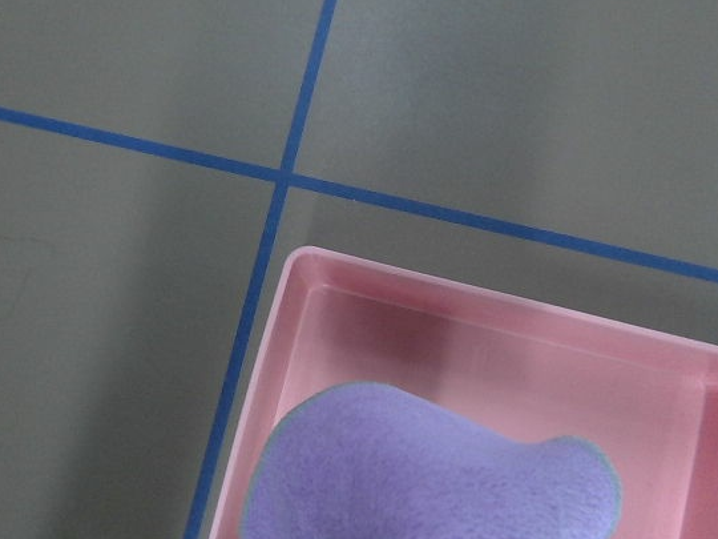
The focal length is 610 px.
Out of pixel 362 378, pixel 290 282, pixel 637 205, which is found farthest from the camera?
pixel 637 205

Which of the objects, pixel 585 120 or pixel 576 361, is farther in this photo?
pixel 585 120

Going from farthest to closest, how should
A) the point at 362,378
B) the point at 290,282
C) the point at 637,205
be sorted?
1. the point at 637,205
2. the point at 362,378
3. the point at 290,282

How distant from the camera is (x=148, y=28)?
1.586ft

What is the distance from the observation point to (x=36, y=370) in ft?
1.454

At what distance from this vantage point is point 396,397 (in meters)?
0.202

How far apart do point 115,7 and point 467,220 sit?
324 millimetres

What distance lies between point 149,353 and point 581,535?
363 millimetres

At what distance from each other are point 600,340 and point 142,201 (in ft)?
1.122

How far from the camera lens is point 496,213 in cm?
47.4

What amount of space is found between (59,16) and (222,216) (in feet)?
0.686

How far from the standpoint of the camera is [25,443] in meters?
0.436

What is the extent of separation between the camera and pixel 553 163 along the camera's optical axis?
1.580ft

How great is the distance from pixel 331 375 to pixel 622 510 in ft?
0.756

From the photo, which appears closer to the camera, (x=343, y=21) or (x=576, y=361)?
(x=576, y=361)

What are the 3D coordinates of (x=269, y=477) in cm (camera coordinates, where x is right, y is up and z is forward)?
(-2.9, -6.8, 19.9)

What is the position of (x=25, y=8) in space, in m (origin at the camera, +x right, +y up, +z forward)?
(-0.264, 0.207, 0.482)

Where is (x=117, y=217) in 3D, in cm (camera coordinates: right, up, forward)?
(-18.3, 3.9, 46.2)

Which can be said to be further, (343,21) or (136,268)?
(343,21)

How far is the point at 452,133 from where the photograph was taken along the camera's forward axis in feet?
1.580

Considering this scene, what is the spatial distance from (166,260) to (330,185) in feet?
0.447

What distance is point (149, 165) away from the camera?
1.536ft

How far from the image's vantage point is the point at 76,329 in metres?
0.449
